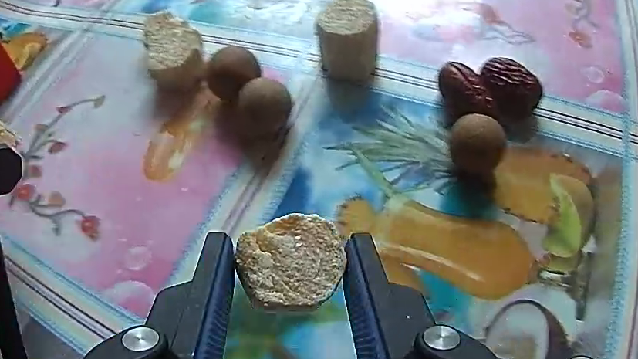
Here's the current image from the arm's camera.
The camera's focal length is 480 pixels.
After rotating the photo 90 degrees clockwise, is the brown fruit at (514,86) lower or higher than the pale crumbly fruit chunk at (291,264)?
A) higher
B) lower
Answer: B) lower
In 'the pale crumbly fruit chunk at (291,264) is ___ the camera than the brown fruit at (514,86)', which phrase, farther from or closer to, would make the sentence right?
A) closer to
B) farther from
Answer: A) closer to
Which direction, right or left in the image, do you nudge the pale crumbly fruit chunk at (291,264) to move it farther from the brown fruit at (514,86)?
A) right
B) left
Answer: B) left
